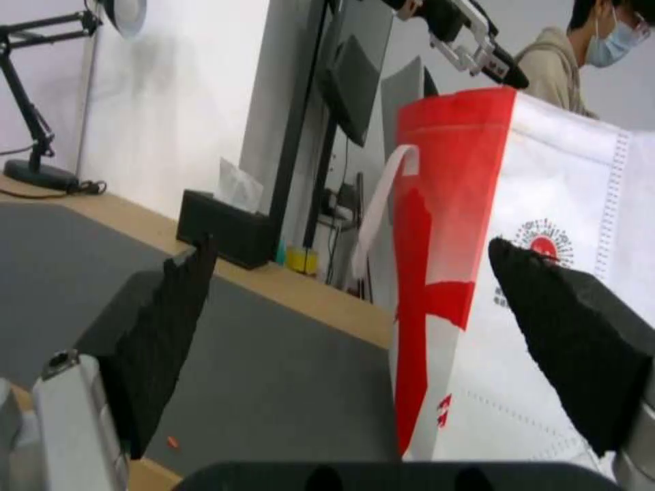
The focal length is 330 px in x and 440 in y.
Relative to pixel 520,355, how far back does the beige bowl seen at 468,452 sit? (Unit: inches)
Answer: Beige bowl not found
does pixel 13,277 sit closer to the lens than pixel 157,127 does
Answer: Yes
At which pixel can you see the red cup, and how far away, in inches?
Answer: No red cup visible
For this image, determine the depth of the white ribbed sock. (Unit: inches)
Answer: Not in view
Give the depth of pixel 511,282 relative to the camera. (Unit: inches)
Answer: 4.4 inches
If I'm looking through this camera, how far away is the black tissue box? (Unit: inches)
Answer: 30.3 inches
